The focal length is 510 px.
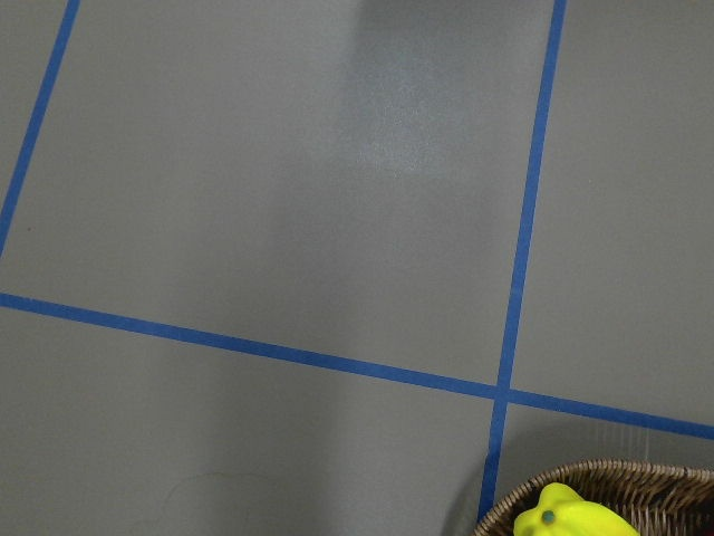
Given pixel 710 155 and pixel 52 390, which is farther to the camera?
pixel 710 155

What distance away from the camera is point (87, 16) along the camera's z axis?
42.8 centimetres

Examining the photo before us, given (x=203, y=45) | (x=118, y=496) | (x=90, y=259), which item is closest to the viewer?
(x=118, y=496)

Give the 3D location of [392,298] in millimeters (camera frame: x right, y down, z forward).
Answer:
(27, 25, 397)

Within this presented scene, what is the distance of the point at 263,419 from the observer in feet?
1.257

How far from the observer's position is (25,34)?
425mm

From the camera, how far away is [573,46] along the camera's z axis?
0.430m

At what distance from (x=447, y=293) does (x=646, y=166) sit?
0.193 metres

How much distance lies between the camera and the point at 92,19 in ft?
1.404

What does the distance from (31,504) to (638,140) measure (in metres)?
0.543

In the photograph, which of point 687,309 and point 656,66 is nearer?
point 687,309

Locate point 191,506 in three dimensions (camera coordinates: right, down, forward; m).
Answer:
(-0.121, 0.174, 0.373)

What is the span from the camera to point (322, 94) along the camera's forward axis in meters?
0.421

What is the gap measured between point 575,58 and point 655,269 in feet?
0.608

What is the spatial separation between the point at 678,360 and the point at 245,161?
0.370 metres

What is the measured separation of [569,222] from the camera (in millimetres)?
408

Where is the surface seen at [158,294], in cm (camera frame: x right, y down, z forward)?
(-15.3, 2.2, 39.6)

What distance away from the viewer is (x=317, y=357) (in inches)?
15.36

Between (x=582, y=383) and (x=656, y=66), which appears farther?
(x=656, y=66)

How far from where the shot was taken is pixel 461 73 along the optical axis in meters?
0.425

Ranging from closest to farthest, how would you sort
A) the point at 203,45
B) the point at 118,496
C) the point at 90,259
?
the point at 118,496, the point at 90,259, the point at 203,45

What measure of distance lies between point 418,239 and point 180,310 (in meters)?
0.192

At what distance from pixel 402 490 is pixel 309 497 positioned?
0.223 feet
